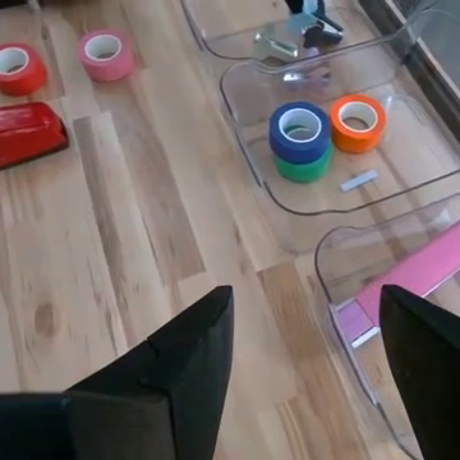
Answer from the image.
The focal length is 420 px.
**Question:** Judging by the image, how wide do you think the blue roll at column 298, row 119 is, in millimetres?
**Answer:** 60 millimetres

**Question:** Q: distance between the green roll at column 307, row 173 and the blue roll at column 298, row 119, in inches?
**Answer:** 2.2 inches

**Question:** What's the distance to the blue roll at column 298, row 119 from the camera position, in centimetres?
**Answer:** 42.7 centimetres

